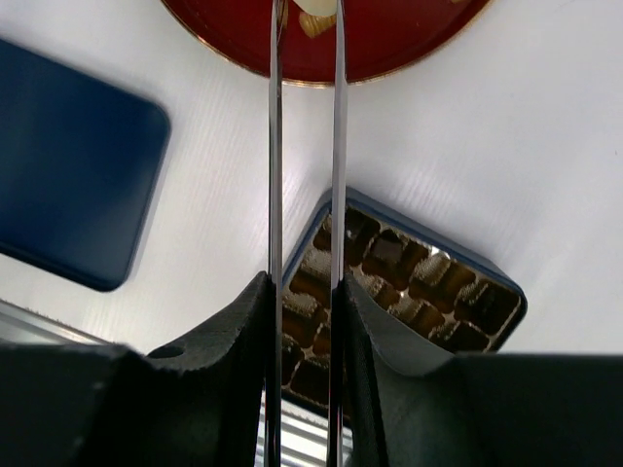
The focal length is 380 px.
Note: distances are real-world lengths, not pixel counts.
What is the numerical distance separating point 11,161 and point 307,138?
0.869 ft

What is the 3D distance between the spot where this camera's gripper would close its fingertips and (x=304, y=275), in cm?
19.7

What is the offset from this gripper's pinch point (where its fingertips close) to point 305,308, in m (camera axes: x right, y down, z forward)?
(-0.005, 0.053, 0.208)

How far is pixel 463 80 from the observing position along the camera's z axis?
11.92 inches

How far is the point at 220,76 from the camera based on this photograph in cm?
31.0

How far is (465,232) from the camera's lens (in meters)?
0.339

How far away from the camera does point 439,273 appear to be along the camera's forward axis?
0.343 m

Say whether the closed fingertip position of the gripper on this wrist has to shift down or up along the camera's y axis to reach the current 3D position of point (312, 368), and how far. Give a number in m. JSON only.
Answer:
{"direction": "down", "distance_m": 0.113}

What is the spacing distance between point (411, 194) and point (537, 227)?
0.117m

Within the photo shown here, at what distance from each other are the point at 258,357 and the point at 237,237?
10.46 inches

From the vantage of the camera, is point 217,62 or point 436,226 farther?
point 436,226

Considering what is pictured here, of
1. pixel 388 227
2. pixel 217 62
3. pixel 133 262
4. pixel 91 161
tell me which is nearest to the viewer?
pixel 388 227

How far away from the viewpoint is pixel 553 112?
1.006 ft

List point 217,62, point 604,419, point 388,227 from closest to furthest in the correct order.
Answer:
1. point 604,419
2. point 388,227
3. point 217,62

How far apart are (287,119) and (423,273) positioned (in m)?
0.181

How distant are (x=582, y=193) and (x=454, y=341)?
172 millimetres

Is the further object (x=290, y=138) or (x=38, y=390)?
(x=290, y=138)

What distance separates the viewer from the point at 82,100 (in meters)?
0.318

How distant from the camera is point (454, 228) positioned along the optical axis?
1.109 feet

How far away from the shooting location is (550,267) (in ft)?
1.131

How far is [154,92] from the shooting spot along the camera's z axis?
1.036 feet

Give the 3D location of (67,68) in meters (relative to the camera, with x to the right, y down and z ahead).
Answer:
(-0.202, -0.136, 0.311)

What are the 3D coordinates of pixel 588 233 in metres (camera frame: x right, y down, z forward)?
(0.244, 0.000, 0.334)

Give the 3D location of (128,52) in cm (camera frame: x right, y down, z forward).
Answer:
(-15.0, -14.7, 30.7)

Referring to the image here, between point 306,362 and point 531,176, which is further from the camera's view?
point 306,362

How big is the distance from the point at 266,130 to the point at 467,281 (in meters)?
0.207

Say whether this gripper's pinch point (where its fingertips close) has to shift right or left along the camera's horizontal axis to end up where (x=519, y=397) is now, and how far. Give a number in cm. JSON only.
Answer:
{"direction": "right", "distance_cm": 2.0}
